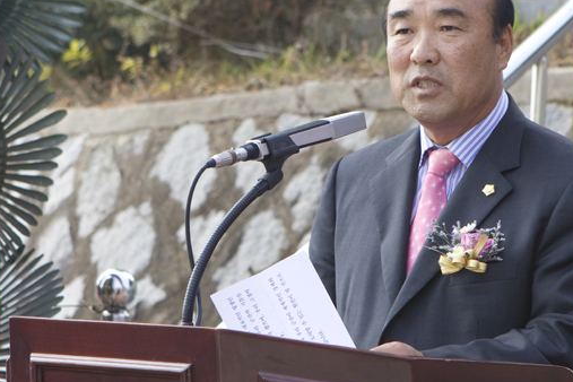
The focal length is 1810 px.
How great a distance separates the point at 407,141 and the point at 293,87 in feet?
20.4

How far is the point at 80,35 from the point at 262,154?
10995mm

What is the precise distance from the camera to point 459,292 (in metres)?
3.76

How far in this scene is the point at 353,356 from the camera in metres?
2.49

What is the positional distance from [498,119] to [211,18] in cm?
890

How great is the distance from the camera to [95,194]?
11144 mm

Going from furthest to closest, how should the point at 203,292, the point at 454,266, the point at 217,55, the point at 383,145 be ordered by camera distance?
the point at 217,55
the point at 203,292
the point at 383,145
the point at 454,266

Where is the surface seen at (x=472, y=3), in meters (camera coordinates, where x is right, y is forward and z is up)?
(0.41, 3.93, 0.41)

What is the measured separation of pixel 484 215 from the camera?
382 cm

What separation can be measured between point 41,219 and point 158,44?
2273mm

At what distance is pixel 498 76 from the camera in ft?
13.5

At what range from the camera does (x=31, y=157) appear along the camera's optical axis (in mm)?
5983

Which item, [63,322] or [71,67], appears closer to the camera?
[63,322]

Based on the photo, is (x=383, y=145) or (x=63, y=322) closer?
(x=63, y=322)

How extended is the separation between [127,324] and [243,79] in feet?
30.3

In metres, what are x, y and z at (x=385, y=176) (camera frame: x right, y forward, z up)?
(0.24, 4.38, 0.03)

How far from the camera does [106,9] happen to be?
13.8 metres

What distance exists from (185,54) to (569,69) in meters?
4.36

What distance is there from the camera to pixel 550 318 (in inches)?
135

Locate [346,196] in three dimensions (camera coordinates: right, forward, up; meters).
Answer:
(0.15, 4.59, -0.01)

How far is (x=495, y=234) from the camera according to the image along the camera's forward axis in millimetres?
3735

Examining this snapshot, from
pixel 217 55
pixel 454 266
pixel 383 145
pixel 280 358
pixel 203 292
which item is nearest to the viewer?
pixel 280 358

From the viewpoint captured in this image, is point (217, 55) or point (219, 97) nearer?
point (219, 97)
